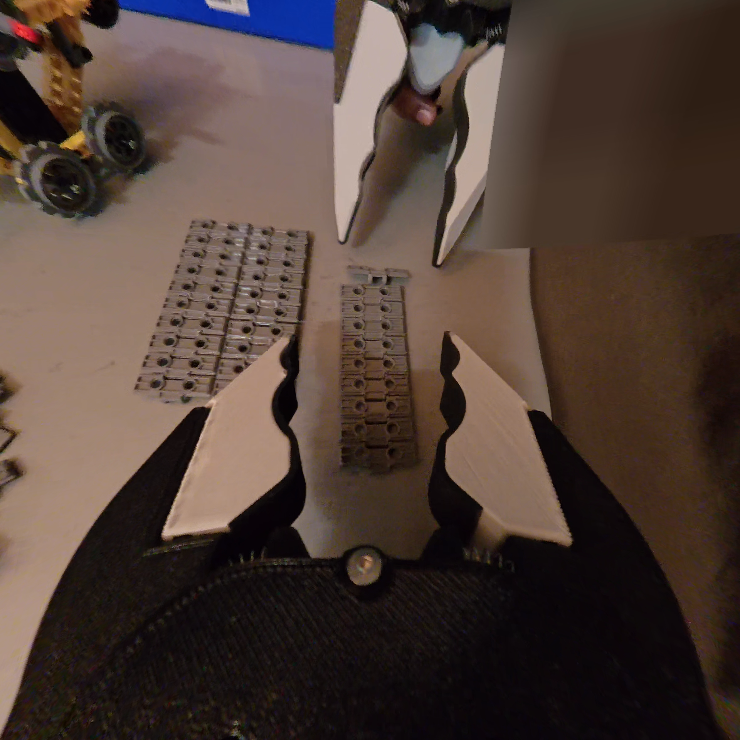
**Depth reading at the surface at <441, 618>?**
0.046 metres

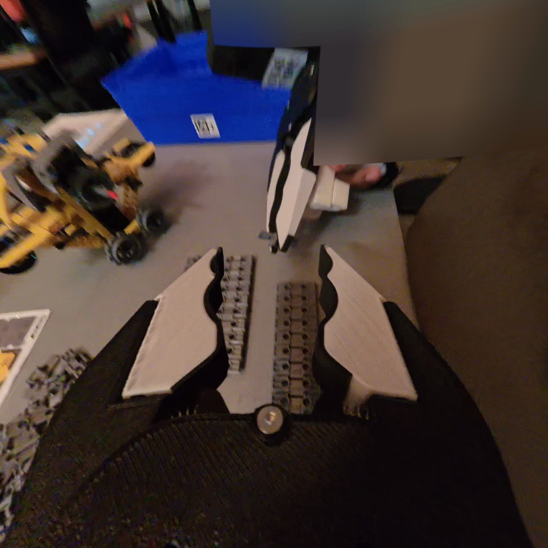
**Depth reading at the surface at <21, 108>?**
3.230 metres

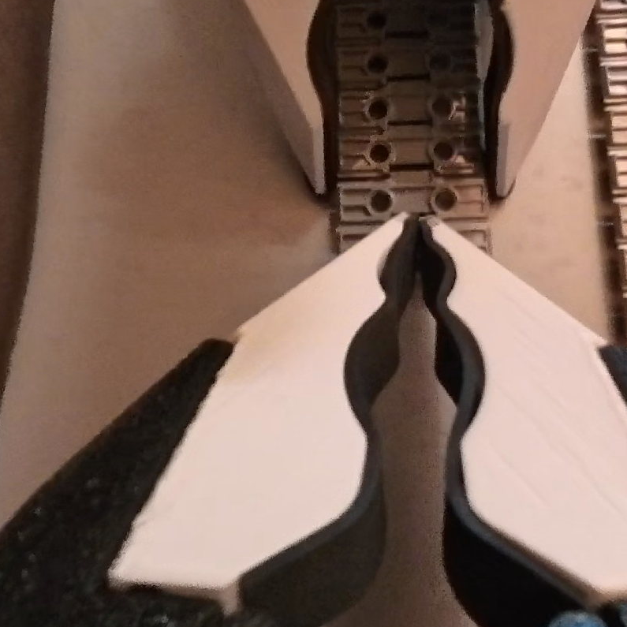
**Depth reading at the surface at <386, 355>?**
0.106 metres

